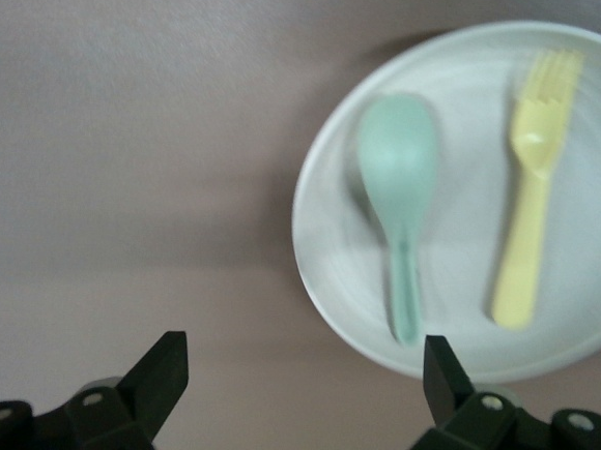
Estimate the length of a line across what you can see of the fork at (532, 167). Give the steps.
Actual size ≈ 15.6 cm
Opposite edges: (501, 325), (555, 51)
Size in the image = √((555 − 501)² + (325 − 51)²) = 279 px
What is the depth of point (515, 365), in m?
0.246
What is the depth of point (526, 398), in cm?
27.4
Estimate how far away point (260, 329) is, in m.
0.255
